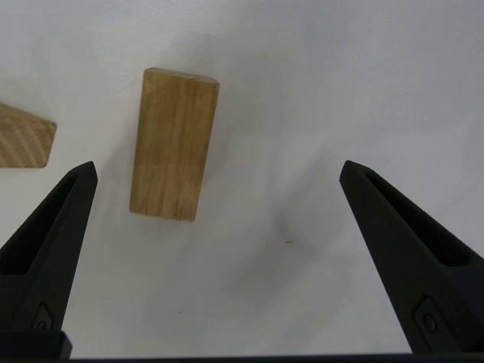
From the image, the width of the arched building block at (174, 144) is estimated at 2.9 centimetres.
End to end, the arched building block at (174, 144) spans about 6.0 centimetres.
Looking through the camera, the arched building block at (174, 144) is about 13.0 centimetres away.
